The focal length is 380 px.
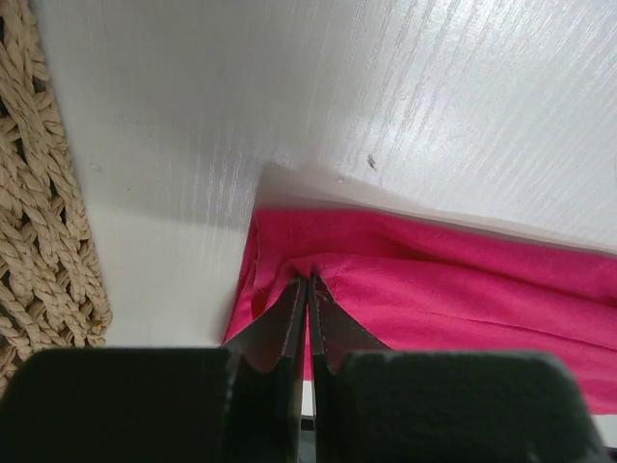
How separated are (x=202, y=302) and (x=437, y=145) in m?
0.144

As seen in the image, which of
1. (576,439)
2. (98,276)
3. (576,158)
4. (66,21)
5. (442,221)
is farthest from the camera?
(98,276)

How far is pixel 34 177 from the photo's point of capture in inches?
4.58

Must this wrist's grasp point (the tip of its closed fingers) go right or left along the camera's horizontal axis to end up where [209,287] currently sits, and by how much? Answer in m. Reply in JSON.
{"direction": "left", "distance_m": 0.051}

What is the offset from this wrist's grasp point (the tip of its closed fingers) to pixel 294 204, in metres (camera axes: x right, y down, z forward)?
(-0.005, -0.031, 0.004)

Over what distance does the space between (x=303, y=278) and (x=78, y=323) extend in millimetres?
109

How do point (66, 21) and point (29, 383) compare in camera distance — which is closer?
point (29, 383)

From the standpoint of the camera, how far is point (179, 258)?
180 millimetres

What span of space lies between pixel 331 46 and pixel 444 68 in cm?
3.5

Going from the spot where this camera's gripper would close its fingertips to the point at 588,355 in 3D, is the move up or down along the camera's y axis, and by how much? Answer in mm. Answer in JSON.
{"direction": "down", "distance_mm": 44}

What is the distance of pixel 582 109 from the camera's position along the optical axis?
4.74 inches

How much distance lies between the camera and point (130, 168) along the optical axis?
14.2 centimetres

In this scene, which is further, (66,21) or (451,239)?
(451,239)

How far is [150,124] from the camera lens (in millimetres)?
129

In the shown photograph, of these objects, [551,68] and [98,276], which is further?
[98,276]

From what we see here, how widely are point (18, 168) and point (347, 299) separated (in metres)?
0.130

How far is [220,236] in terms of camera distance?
16.8 centimetres

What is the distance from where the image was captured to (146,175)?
0.144m

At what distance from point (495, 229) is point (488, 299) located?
32mm

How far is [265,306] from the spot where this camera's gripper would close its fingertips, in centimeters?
3.0

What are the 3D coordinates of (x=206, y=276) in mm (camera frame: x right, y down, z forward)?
(-52, 19, 189)

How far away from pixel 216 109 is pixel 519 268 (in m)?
0.140

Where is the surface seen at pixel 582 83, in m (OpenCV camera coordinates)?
(0.083, -0.047, 0.115)

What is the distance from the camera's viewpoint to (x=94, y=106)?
4.89 inches

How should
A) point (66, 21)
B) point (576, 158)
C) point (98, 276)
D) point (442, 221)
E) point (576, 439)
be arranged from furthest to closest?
1. point (98, 276)
2. point (442, 221)
3. point (576, 158)
4. point (66, 21)
5. point (576, 439)

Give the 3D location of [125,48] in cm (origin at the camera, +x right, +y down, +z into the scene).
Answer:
(-5.5, -5.6, 11.1)

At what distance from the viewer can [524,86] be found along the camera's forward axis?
0.116m
